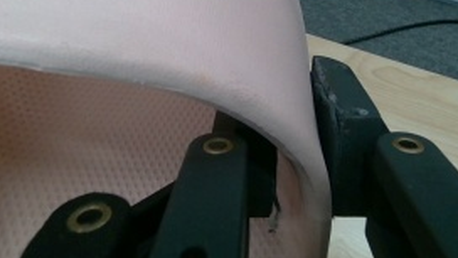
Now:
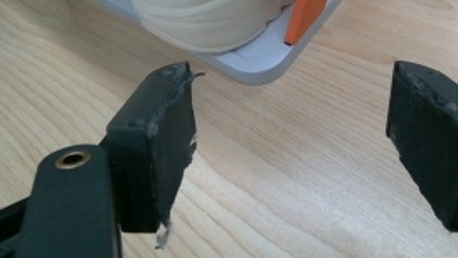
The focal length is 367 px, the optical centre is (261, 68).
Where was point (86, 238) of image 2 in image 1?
on the gripper
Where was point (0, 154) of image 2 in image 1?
out of view
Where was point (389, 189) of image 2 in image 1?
out of view
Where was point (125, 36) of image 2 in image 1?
out of view
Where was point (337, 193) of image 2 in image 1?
out of view
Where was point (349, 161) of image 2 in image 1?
out of view
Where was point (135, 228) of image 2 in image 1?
on the gripper
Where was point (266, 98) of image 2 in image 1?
out of view
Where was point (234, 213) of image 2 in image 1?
out of view
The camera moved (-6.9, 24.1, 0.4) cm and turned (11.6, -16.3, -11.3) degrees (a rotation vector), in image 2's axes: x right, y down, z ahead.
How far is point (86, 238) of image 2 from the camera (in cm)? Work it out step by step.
In image 1: it moves with the camera, so can't triangulate
Depth ≈ 5.0 cm
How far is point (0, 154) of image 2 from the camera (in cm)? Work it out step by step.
In image 1: out of view, so can't triangulate
Depth ≈ 21.7 cm
